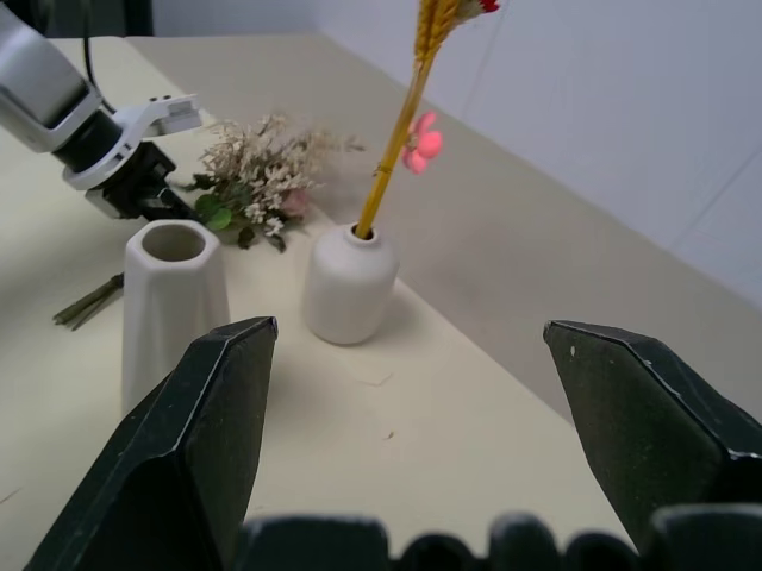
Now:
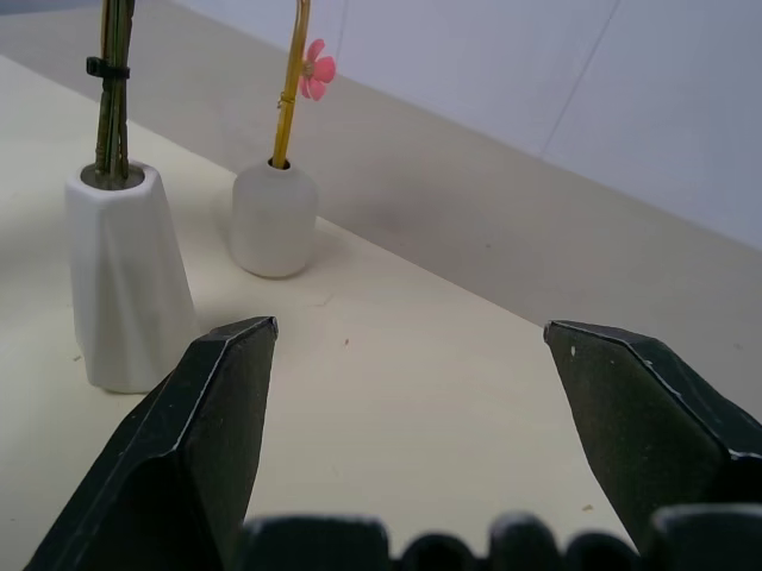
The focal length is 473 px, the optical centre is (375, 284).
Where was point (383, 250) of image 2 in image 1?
[461, 333]
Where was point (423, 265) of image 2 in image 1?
[500, 360]
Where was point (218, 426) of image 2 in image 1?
on the gripper
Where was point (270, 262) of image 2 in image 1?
[335, 328]
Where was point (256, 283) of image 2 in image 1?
[316, 346]
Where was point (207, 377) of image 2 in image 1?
on the gripper
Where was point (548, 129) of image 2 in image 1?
[685, 222]
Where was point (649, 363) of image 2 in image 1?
on the gripper
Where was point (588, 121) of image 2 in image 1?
[739, 223]
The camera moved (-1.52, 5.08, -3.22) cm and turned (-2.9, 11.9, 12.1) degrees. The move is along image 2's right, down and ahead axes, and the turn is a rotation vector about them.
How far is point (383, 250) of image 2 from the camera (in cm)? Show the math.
In image 1: (461, 333)
Lens distortion: small
Without the rotation = (461, 333) rotated by (2.9, -11.9, -12.1) degrees = (368, 300)
Shift in y = 300 − 250 = 50 px
Pixels from centre = 300 − 284 = 16 px
Depth = (focal length × move down − pixels from centre × move ahead) / shift = (473 × 5.08 − 16 × (-3.22)) / 50 = (2402.84 − (-51.52)) / 50 = 2454.36 / 50 = 49.1 cm
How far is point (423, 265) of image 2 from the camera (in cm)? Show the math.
In image 1: (500, 360)
Lens distortion: small
Without the rotation = (500, 360) rotated by (2.9, -11.9, -12.1) degrees = (409, 317)
Shift in y = 317 − 265 = 52 px
Pixels from centre = 317 − 284 = 33 px
Depth = (focal length × move down − pixels from centre × move ahead) / shift = (473 × 5.08 − 33 × (-3.22)) / 52 = (2402.84 − (-106.26)) / 52 = 2509.1 / 52 = 48.3 cm
